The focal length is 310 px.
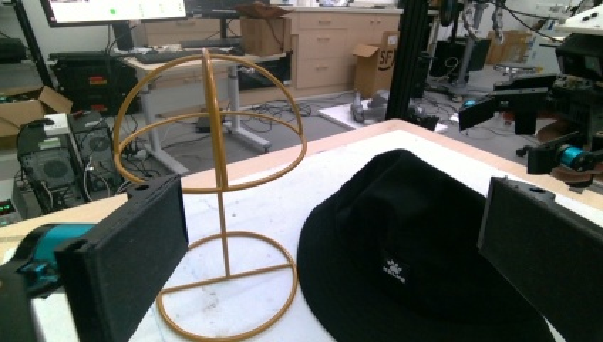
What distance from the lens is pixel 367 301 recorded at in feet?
1.06

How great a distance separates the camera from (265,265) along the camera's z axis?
1.275 ft

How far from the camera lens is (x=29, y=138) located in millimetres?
1338

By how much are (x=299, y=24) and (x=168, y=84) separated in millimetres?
1416

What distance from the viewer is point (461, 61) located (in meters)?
3.50

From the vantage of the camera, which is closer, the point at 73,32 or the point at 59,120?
the point at 59,120

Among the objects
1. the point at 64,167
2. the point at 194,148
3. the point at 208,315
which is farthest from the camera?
the point at 194,148

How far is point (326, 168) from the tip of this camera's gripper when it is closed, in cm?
50.1

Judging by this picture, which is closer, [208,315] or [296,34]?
[208,315]

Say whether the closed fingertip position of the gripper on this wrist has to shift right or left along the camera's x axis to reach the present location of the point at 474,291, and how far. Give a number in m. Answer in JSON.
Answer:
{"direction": "right", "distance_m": 0.149}

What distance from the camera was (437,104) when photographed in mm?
3158

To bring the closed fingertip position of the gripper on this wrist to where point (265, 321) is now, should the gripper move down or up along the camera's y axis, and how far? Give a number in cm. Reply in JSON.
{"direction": "down", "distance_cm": 15.0}

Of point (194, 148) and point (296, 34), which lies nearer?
point (194, 148)

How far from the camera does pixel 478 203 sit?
271 millimetres

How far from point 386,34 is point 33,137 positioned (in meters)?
2.74

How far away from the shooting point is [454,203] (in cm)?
27.9

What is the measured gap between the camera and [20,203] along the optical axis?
1392 mm

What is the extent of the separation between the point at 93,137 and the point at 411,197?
66.46 inches

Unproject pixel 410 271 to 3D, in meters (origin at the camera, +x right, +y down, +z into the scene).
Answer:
(0.103, 0.095, 0.291)

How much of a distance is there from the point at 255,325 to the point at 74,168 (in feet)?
4.71

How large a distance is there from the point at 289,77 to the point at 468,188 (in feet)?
9.48

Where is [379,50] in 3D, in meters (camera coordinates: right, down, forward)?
(0.728, -1.134, 2.903)

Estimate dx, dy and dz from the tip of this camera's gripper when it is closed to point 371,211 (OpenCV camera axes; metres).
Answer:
(0.062, 0.034, 0.203)

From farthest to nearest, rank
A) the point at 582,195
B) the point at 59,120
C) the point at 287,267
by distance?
the point at 59,120, the point at 582,195, the point at 287,267

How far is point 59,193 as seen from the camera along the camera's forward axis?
1359 millimetres

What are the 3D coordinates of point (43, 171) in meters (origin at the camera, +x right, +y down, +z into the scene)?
(-1.093, 0.003, 1.295)

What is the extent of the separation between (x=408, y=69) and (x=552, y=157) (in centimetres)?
138.3
